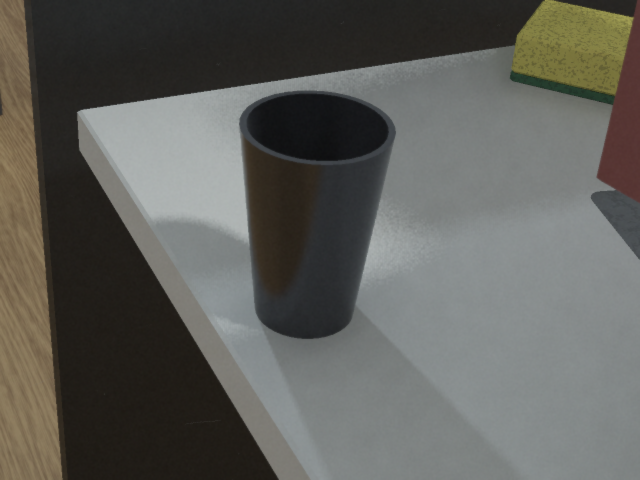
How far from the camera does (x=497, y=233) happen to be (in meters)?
0.598

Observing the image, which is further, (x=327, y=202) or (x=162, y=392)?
(x=162, y=392)

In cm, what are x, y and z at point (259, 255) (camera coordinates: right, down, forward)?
(-2.6, 0.7, 49.7)

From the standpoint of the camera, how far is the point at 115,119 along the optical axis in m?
0.674

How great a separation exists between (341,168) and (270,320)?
0.305 ft

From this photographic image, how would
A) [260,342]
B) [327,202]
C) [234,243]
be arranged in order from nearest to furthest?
[327,202] < [260,342] < [234,243]

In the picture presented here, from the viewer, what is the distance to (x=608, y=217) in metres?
0.619

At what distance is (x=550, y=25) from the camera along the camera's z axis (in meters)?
0.753

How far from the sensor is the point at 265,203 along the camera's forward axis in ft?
1.558

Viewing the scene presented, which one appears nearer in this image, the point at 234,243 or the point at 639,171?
the point at 639,171

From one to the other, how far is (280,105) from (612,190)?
232 mm

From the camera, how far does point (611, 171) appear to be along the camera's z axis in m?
0.369

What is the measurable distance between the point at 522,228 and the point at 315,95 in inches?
6.22

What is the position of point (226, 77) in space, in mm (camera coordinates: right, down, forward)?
(-64, -111, 784)

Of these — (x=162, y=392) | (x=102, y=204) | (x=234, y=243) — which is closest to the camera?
(x=234, y=243)

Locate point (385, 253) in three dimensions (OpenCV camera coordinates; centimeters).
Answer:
(3.3, 0.7, 57.6)

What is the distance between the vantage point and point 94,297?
0.833 m

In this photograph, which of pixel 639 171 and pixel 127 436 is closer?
pixel 639 171

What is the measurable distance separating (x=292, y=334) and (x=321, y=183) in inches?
3.38

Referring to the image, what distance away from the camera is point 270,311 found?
51.1 centimetres

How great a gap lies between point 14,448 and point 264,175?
100.7 centimetres

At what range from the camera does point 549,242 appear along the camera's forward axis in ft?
1.950

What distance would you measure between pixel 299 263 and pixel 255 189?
3.7 centimetres
